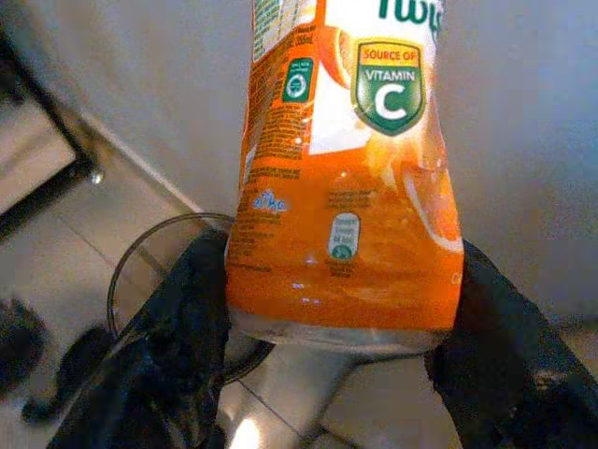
Find the depth of the point at <429, 282>. Give it in cm. No need to be exact. Don't use digits.
Seven centimetres

How far apart, point to point, are the point at <382, 234> and the point at <342, 276>, in cm? No need to be exact. Don't use digits.
One centimetre

The point at <475, 424> from the point at <397, 265>, distance, in cm? No need to be exact. Don't use digits.
Three centimetres

Along the viewing direction, how far away is the point at <397, 265>, in cm? No need to be exact. Don't use digits.
Seven centimetres

